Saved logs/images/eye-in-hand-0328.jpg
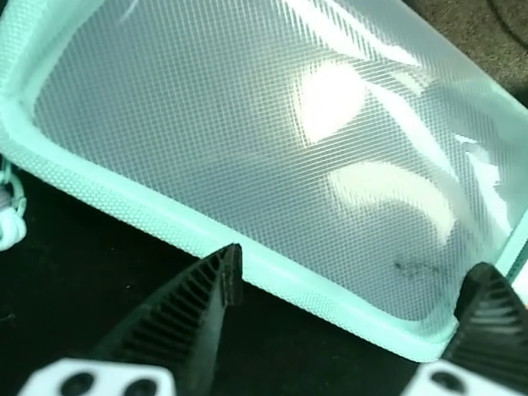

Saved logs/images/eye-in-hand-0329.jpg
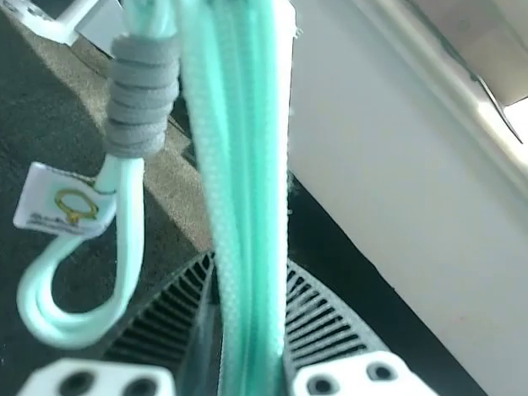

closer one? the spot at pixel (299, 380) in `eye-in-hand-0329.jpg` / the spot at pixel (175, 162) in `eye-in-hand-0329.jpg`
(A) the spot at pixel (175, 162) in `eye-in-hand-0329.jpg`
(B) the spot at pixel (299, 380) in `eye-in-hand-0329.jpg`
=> B
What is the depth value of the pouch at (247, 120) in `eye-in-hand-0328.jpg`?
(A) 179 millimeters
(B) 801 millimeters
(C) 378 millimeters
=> A
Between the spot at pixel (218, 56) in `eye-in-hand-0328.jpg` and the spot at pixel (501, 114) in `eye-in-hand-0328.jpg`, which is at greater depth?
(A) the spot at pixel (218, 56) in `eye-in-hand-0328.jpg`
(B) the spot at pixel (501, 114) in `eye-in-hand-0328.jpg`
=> B
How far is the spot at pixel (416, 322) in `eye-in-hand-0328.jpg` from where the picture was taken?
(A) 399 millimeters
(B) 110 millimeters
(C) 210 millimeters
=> C
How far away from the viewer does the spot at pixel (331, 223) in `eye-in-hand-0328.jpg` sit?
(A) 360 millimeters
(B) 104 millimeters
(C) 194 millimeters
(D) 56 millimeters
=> C
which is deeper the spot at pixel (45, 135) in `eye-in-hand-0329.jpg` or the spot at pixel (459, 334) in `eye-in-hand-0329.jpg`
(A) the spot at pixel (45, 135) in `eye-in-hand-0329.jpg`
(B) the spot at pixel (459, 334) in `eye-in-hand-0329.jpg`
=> B
